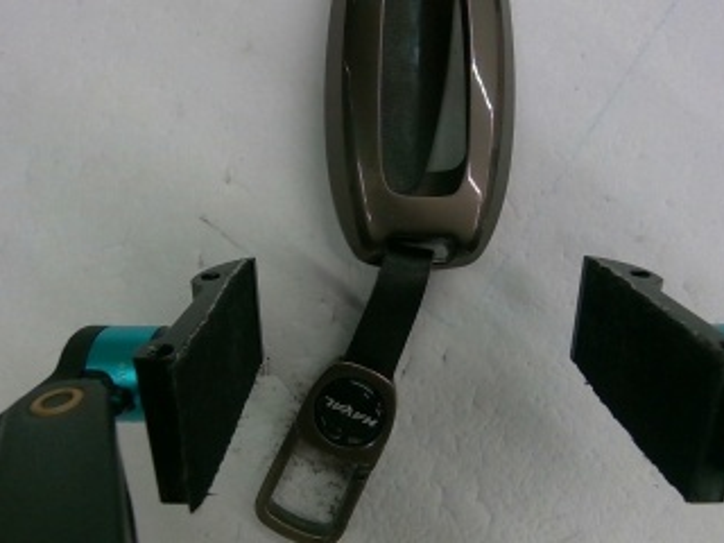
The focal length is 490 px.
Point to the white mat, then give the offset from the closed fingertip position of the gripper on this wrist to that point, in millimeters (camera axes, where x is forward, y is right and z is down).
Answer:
(55, 136), offset (6, -83, -39)

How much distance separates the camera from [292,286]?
0.119m

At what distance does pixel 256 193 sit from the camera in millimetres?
120

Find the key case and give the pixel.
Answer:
(419, 125)

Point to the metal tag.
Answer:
(340, 446)

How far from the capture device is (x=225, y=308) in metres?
0.079

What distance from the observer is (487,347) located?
0.120 meters

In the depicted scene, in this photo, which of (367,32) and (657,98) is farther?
(657,98)

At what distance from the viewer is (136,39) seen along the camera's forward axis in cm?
11.9

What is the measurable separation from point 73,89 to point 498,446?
135 mm

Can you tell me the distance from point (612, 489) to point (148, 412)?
0.111m

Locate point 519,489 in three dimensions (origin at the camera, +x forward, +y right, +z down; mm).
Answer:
(119, 38, 53)

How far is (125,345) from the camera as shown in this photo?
73mm

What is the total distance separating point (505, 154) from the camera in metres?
0.108

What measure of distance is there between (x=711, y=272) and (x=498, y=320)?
0.056m

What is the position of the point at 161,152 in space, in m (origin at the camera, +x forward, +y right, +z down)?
(0.119, -0.048, -0.029)

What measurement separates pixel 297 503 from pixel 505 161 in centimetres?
9.3

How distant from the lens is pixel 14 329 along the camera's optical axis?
0.381ft
